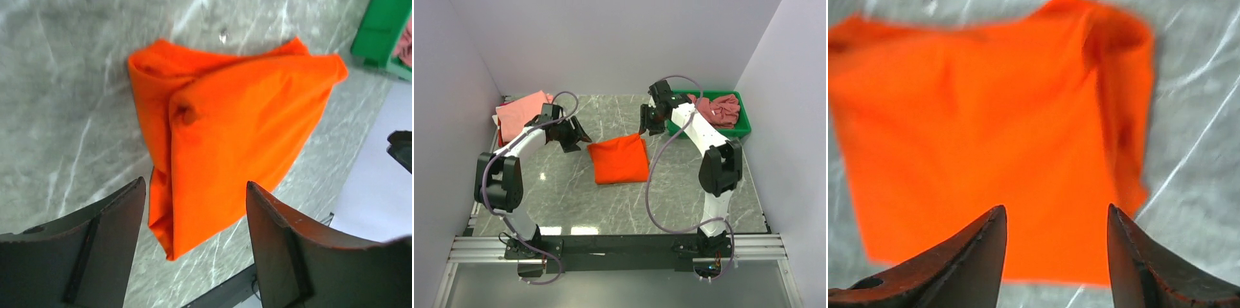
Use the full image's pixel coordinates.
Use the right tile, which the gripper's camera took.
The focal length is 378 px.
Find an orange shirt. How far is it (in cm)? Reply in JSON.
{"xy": [995, 131], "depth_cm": 25.4}
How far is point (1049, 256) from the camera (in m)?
0.30
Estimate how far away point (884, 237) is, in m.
0.32
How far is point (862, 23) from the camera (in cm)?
28.7
